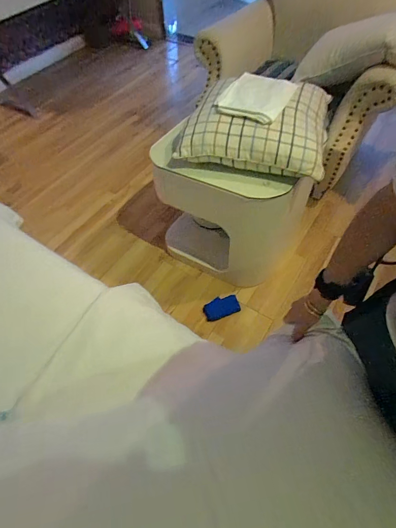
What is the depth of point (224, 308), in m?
1.40
